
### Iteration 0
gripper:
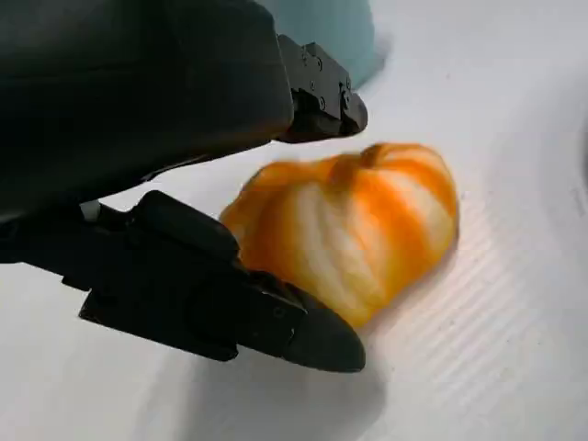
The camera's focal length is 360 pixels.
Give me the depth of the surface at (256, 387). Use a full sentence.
The picture puts the surface at (256, 387) at a depth of 14.8 centimetres.


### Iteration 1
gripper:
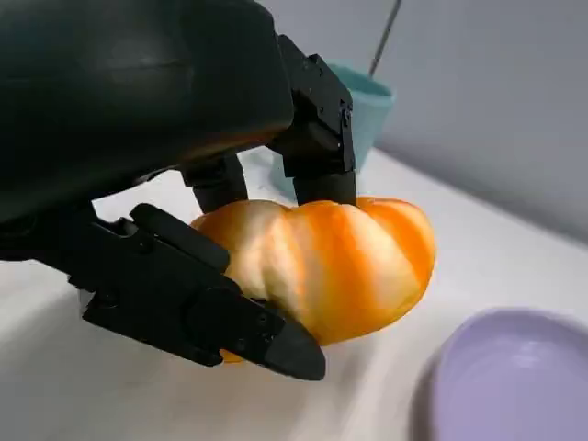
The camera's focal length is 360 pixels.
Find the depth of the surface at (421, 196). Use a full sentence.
The camera is separated from the surface at (421, 196) by 34.0 centimetres.

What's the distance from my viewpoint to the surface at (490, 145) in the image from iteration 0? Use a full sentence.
The distance between the lens and the surface at (490, 145) in the image from iteration 0 is 16.9 centimetres.

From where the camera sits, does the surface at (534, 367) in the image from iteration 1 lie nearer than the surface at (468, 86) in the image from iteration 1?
Yes

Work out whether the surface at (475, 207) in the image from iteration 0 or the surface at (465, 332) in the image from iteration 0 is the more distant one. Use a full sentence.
Comparing the surface at (465, 332) in the image from iteration 0 and the surface at (475, 207) in the image from iteration 0, the more distant object is the surface at (475, 207) in the image from iteration 0.

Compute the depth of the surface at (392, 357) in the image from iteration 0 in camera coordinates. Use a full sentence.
The surface at (392, 357) in the image from iteration 0 sits 13.1 centimetres from the camera.

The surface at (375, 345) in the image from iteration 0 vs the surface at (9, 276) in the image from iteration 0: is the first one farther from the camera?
No

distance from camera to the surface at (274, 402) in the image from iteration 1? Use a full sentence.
The scene depth at the surface at (274, 402) in the image from iteration 1 is 15.4 centimetres.

